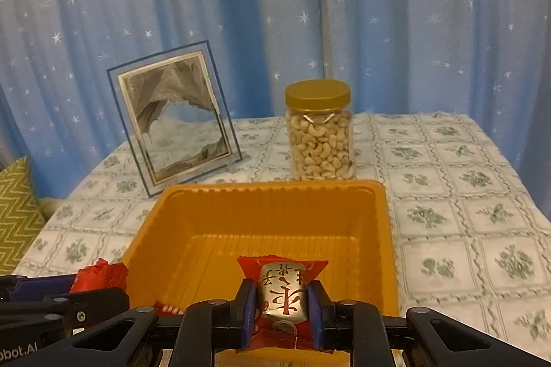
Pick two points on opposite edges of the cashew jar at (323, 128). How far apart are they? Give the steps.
Real size ≈ 9.0 cm
Endpoints: (287, 130), (351, 128)
Apparent size = √((351 − 287)² + (130 − 128)²) = 64 px
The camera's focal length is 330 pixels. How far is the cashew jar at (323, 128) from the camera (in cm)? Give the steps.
Distance from the camera = focal length × real size ÷ apparent size = 330 × 9.0 ÷ 64 = 46.4 cm
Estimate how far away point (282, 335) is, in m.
0.122
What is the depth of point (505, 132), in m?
0.721
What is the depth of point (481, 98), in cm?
67.7
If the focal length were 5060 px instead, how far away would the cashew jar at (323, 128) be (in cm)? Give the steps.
Distance from the camera = focal length × real size ÷ apparent size = 5060 × 9.0 ÷ 64 = 711.6 cm
